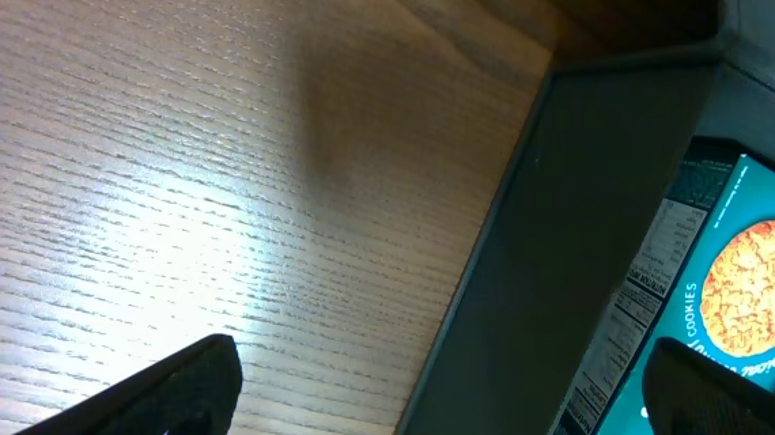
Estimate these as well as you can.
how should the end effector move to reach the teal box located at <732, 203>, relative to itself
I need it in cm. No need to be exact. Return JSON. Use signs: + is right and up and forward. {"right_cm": 11, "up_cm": 0, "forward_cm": 8}
